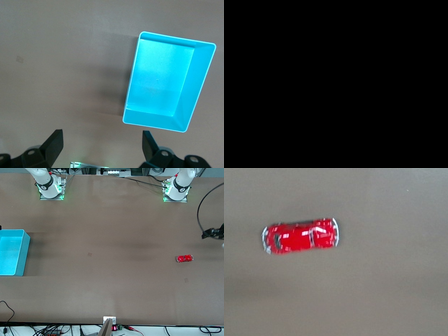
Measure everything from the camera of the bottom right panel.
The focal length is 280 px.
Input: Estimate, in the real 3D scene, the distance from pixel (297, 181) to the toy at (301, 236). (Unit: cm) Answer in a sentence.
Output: That's roughly 8.5 cm.
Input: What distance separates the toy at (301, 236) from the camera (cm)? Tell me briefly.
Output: 41.8 cm, roughly.
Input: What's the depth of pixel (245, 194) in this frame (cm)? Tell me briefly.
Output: 41.9 cm.
